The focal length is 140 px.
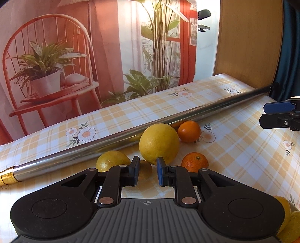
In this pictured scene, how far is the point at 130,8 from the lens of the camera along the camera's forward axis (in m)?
0.40

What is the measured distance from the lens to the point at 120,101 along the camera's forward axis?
65.1 centimetres

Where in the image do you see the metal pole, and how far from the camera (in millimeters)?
(120, 140), 206 millimeters

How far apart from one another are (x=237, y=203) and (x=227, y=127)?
24.3 cm

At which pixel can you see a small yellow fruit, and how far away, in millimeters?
(145, 169), 173 millimeters

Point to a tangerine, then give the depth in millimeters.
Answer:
[195, 162], 165 millimeters

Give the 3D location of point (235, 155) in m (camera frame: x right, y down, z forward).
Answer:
(0.150, 0.050, 0.202)

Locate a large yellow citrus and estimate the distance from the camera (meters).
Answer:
(158, 143), 0.171 meters

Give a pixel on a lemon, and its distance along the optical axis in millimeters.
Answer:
(112,160), 157 millimeters

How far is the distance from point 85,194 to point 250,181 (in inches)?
8.69

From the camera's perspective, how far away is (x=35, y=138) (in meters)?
0.25

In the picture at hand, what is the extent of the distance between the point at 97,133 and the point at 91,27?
1.377ft

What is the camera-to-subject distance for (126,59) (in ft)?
1.76

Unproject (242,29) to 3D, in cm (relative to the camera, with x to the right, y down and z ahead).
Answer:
(39.5, -40.3, 37.2)

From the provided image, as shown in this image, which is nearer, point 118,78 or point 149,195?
point 149,195

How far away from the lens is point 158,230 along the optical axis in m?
0.04

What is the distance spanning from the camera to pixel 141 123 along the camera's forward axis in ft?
0.91

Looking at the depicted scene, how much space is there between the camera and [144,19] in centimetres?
44.7

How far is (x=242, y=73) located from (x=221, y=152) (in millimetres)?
500

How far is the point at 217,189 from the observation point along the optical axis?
0.211 feet

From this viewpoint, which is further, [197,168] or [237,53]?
[237,53]

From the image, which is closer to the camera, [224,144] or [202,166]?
[202,166]
